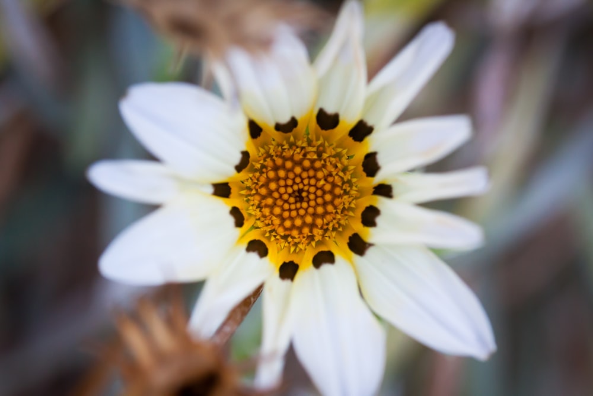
What's the depth of the brown twig at [236, 317] in this frame?
A: 3.2cm
B: 13.7cm
C: 28.6cm
D: 6.6cm
B
Looking at this photo, what's the depth of the white petal at [424, 300]?
A: 14.5cm
B: 20.7cm
A
What is the distance between the camera and the flower disc florets at [301, 191]?
A: 26.2cm
B: 16.0cm
B
Determine the distance from the flower disc florets at [301, 191] to the white petal at [424, 300].
A: 3.0cm
B: 6.1cm
C: 12.6cm
A
If I'm looking through this camera, how far away is the surface at [451, 330]?
A: 14.1cm
B: 22.8cm
A
What's the camera depth reading for the surface at [194, 30]?
A: 13.4cm
B: 6.7cm
A
What distance is the surface at [303, 230] from the camera at?
A: 131.1cm
B: 31.8cm
C: 15.7cm
D: 64.6cm
C
